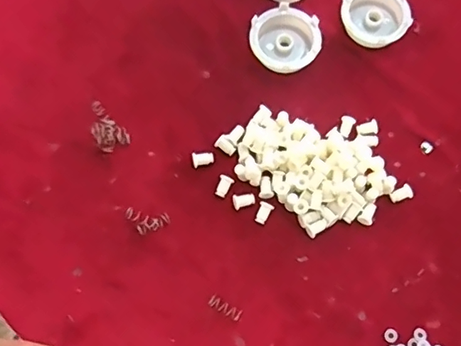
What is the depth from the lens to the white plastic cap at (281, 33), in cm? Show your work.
Opposite edges: (248, 38), (322, 38)
Real span parallel to the image plane ~ 6.2 cm
Span in pixels = 322 - 248 = 74 px
Focal length ~ 500 px
Distance = focal length * real span / span in pixels = 500 * 6.2 / 74 = 41.9 cm
